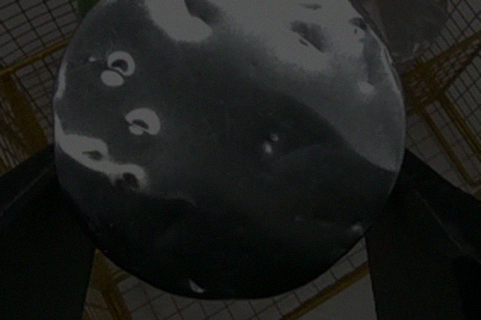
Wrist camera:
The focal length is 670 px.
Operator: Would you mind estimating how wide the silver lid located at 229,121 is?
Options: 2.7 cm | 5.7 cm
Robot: 5.7 cm
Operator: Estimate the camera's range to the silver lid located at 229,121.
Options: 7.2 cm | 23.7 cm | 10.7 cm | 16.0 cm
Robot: 10.7 cm
